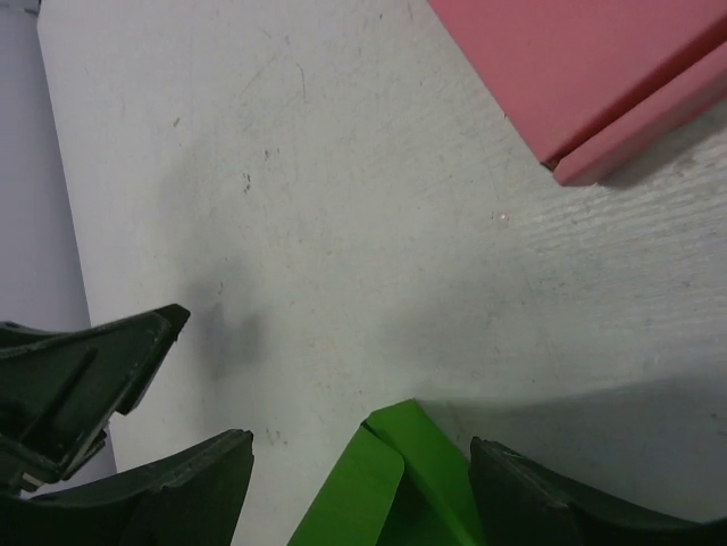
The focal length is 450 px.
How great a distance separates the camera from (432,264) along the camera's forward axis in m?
0.16

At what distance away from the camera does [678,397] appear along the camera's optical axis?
0.362 ft

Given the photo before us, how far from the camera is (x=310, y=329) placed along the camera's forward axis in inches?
8.90

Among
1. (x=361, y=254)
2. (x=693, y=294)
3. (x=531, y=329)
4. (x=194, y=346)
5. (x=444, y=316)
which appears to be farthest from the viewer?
(x=194, y=346)

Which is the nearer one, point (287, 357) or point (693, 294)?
point (693, 294)

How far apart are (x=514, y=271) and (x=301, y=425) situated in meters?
0.15

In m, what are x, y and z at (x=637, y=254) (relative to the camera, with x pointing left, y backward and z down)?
(-0.071, -0.114, -0.004)

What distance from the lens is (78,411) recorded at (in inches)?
8.47

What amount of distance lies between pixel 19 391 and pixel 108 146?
0.33 metres

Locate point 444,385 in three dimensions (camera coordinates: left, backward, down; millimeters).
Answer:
(-31, -166, 42)

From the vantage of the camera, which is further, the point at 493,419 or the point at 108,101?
the point at 108,101

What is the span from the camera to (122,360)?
222 millimetres

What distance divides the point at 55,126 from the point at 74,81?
0.16 metres

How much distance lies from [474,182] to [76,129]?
22.93 inches

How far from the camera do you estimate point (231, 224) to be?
0.907 ft

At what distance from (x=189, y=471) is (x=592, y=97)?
0.12m

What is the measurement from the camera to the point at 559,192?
0.416 ft

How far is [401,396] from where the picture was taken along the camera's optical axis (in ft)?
0.60

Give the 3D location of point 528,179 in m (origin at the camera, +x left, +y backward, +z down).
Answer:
(-0.050, -0.133, -0.027)

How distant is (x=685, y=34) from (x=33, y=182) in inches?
29.70

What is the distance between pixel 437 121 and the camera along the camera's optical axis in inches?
6.08

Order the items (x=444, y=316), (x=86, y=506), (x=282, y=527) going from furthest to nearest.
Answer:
(x=282, y=527) → (x=444, y=316) → (x=86, y=506)
